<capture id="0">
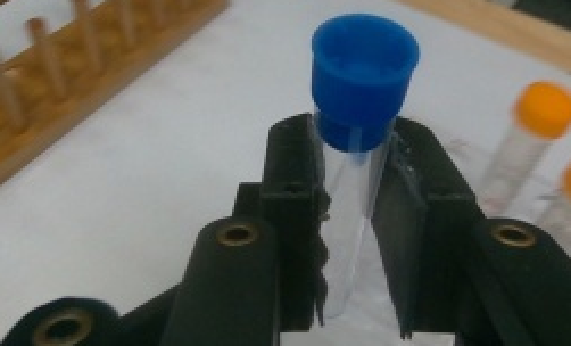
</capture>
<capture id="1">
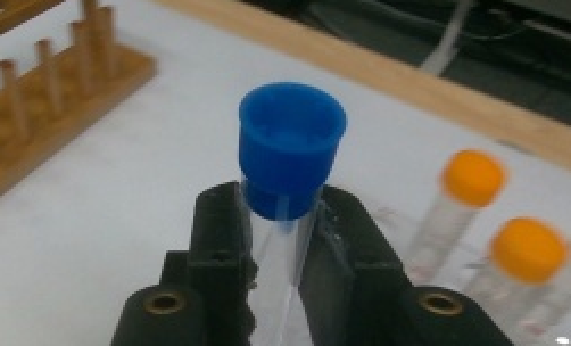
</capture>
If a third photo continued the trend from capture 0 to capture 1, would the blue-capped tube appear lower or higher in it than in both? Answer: Lower.
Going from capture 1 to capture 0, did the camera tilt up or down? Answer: Down.
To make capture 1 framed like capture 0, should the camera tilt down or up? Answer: Down.
